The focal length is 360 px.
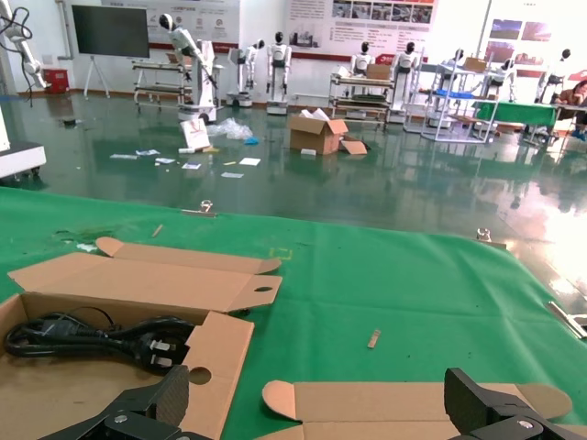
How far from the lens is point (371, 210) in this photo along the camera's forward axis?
281.2 centimetres

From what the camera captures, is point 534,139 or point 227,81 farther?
point 227,81

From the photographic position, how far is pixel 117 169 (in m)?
3.235

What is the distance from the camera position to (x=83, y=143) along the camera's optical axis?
379.6 cm

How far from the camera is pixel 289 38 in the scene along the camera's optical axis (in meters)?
5.549

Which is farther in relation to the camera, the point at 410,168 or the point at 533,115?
the point at 533,115

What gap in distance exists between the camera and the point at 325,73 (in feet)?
18.461

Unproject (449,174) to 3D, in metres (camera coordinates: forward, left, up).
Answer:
(3.650, -1.573, 0.487)

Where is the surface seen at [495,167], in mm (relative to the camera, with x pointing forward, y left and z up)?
(3966, -2226, 613)

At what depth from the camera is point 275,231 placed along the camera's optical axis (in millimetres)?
701

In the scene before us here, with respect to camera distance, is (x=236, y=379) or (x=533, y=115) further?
(x=533, y=115)

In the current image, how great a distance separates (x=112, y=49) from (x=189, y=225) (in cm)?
609.9

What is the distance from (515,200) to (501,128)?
2.905m

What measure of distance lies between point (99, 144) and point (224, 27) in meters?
3.028

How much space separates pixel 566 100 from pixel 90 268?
19.654 feet

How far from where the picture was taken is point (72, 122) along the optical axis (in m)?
4.493

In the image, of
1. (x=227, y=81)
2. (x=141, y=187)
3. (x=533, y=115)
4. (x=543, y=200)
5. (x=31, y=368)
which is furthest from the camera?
(x=227, y=81)

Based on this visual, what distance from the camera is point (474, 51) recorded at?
5.091 metres

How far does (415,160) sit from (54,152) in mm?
3712

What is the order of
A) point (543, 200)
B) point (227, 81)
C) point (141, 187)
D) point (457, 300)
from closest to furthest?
point (457, 300) → point (141, 187) → point (543, 200) → point (227, 81)

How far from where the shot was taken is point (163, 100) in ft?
19.402

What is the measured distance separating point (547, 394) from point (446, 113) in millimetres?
5353

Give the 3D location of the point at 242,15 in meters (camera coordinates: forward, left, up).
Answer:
(5.566, 0.826, 3.238)
